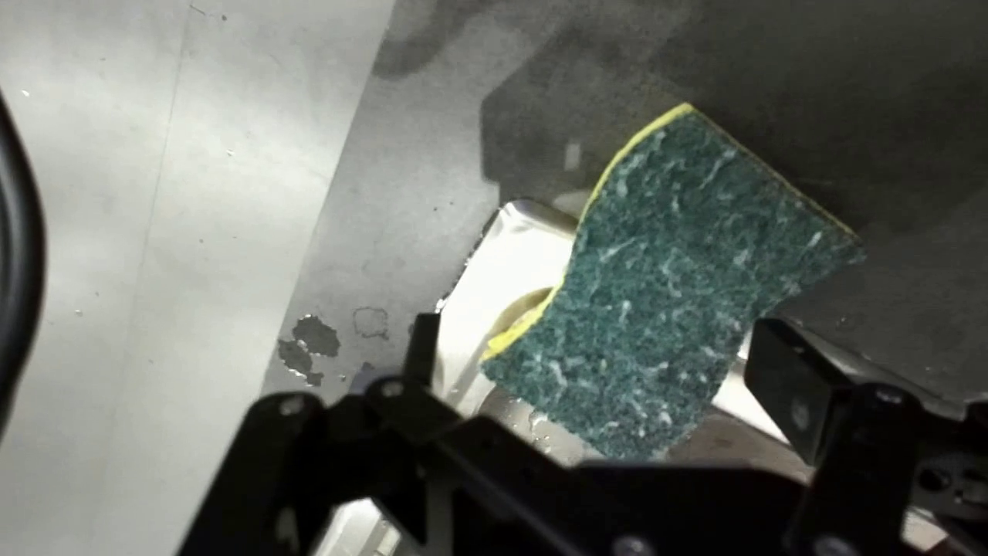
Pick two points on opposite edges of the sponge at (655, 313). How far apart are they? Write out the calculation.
Real size ≈ 10.6 cm
Opposite edges: (566, 429), (769, 168)
Apparent size = sqrt((769 - 566)^2 + (429 - 168)^2) = 331 px
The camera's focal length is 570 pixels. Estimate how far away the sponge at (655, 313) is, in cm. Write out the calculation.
Distance = focal length * real size / apparent size = 570 * 10.6 / 331 = 18.3 cm
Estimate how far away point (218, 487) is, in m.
0.087
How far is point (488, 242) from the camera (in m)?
0.216
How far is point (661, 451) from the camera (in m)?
0.196
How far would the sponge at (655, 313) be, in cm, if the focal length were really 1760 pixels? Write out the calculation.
Distance = focal length * real size / apparent size = 1760 * 10.6 / 331 = 56.4 cm
